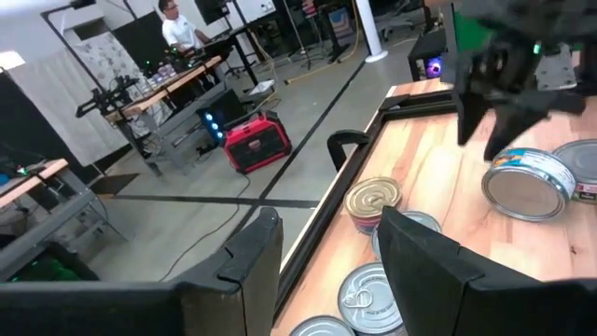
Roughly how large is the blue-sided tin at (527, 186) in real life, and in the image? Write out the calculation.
Real size ≈ 8.6 cm
Opposite edges: (509, 215), (549, 152)
Apparent size = sqrt((549 - 509)^2 + (215 - 152)^2) = 75 px
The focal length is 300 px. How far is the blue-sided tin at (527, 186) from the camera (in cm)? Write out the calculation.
Depth = focal length * real size / apparent size = 300 * 8.6 / 75 = 34.4 cm
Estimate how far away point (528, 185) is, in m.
0.328
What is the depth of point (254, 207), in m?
2.240
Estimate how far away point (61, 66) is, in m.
3.918
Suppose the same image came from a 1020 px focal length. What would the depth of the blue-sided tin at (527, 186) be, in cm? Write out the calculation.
Depth = focal length * real size / apparent size = 1020 * 8.6 / 75 = 117.0 cm
